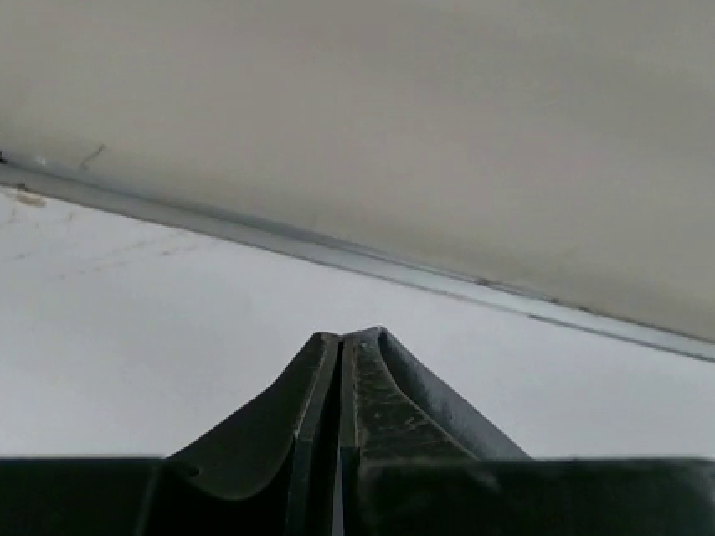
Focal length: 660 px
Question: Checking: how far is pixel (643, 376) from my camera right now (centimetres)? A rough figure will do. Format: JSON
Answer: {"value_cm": 69}

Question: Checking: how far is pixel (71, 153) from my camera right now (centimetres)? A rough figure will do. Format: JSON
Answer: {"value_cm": 66}

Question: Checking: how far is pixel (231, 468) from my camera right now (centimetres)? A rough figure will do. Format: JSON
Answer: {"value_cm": 7}

